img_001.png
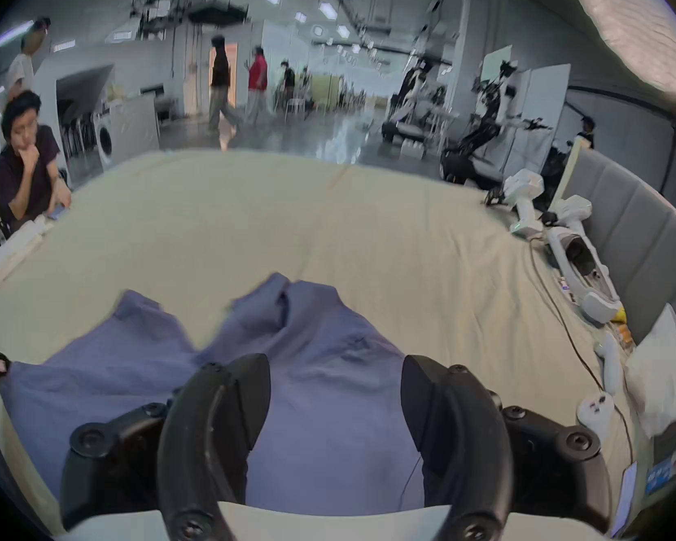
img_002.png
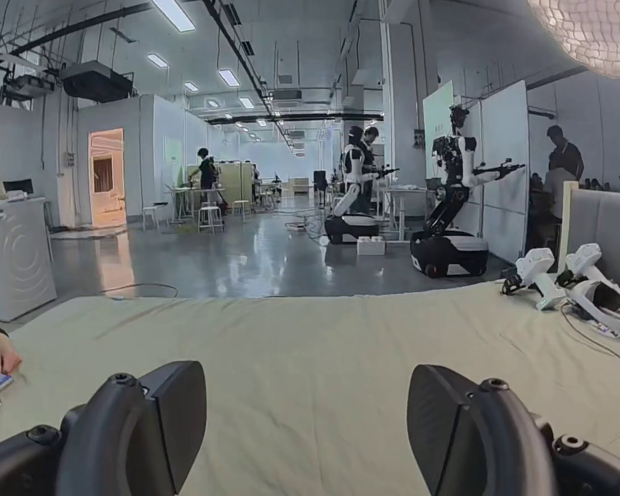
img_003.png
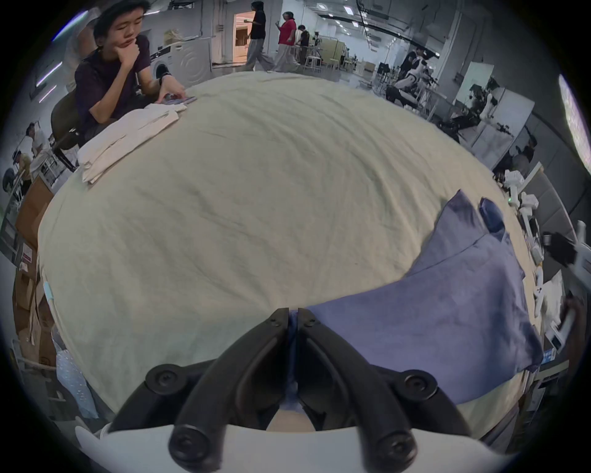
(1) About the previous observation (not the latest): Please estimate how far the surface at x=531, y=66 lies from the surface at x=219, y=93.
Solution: 312.9 inches
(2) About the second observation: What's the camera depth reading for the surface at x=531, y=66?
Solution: 227.1 inches
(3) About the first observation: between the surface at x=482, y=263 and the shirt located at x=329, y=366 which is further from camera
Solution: The surface at x=482, y=263
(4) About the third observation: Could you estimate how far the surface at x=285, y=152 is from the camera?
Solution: 8.9 inches
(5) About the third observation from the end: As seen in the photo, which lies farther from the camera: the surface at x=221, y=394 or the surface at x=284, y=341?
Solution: The surface at x=284, y=341
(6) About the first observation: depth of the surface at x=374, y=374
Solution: 9.1 inches
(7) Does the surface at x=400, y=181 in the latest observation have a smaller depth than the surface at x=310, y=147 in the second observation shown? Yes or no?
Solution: Yes
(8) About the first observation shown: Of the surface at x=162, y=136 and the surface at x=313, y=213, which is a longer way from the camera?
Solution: The surface at x=162, y=136
